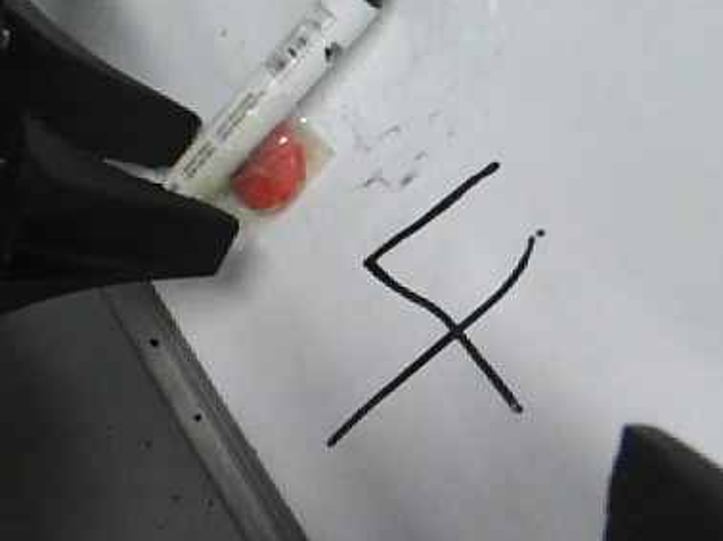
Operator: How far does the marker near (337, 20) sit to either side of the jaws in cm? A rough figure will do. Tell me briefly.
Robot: Estimate: 2 centimeters to the right.
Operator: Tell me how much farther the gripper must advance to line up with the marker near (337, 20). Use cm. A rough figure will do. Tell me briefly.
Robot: Around 17 centimeters forward.
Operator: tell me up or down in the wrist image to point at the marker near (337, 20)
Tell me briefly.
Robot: Go up to aim at the marker near (337, 20).
